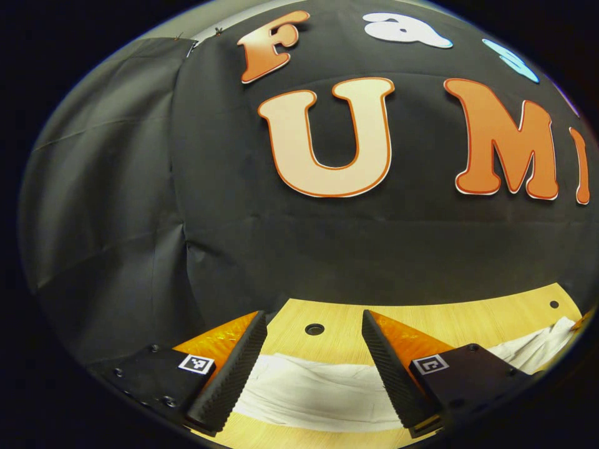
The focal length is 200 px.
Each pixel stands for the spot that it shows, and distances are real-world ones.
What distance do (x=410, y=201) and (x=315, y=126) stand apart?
0.966 feet

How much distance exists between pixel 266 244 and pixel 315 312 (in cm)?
29.1

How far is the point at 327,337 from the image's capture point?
1.505 feet

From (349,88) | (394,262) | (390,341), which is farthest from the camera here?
(394,262)

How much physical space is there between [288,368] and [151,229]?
558 mm

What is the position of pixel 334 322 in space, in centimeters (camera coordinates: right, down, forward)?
(9.9, 32.9, 51.8)

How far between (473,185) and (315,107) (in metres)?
0.42

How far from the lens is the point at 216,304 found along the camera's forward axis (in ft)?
1.94

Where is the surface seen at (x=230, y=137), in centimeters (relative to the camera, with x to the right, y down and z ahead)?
(-21.0, -29.4, 52.3)

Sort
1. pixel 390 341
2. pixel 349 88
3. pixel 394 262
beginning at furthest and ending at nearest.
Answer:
pixel 394 262
pixel 349 88
pixel 390 341

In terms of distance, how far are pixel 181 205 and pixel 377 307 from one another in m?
0.70

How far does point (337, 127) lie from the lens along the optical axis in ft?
1.33

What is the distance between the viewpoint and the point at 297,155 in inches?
18.15

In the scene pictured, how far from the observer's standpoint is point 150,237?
47.3cm

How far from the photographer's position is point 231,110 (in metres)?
0.50

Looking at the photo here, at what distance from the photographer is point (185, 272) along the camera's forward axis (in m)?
0.56

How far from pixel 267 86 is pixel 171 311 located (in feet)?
2.69

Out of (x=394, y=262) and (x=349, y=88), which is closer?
(x=349, y=88)

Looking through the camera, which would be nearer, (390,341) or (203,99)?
(390,341)

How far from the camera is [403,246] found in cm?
43.3

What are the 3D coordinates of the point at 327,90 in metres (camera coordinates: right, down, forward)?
(0.058, -0.369, 0.380)

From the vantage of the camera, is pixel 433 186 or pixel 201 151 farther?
pixel 201 151

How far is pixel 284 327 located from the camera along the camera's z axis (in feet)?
1.73
